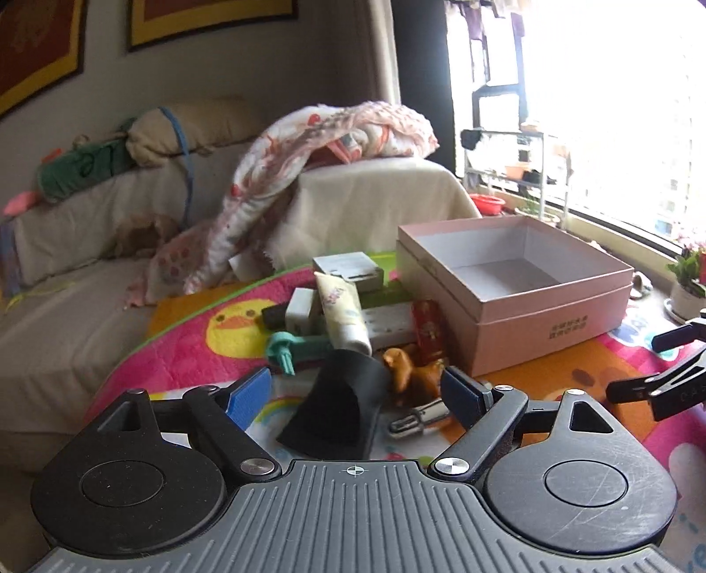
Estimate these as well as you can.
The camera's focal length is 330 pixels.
3D dist the brown animal figurine at (411, 375) to the spot at pixel (481, 199): 109 inches
pixel of the cream tube: (340, 313)
closer to viewer the spot at pixel (222, 422) vs the spot at pixel (354, 278): the spot at pixel (222, 422)
depth at the black nozzle: 7 inches
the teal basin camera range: not in the image
viewer distance to the white carton at (349, 269): 15 inches
